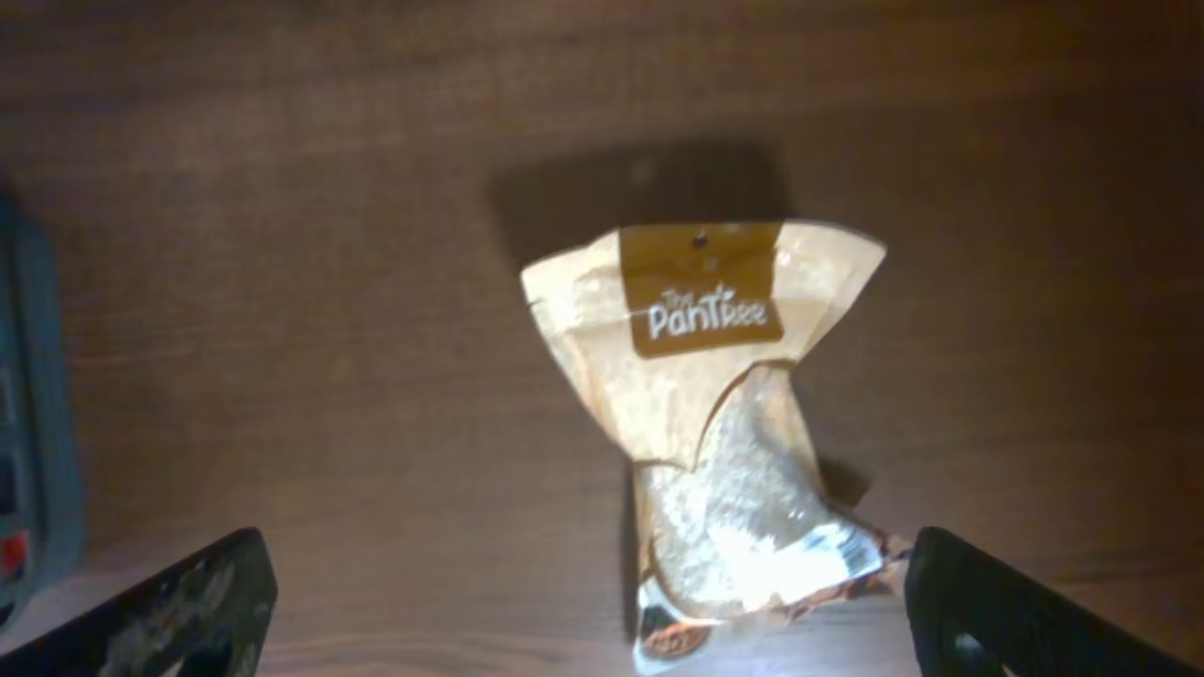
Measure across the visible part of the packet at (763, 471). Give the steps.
Physical span ≈ 18.9 cm
Edge pixels: (691, 226), (805, 611)
Span in pixels = √((805 - 691)² + (611 - 226)²) = 402 px
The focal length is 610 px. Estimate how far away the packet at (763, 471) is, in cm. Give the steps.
Distance = focal length × physical span / span in pixels = 610 × 18.9 / 402 = 28.7 cm
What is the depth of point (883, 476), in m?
0.323
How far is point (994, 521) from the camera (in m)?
0.325
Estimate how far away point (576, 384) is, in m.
0.281
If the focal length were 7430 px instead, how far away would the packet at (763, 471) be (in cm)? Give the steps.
Distance = focal length × physical span / span in pixels = 7430 × 18.9 / 402 = 349.3 cm
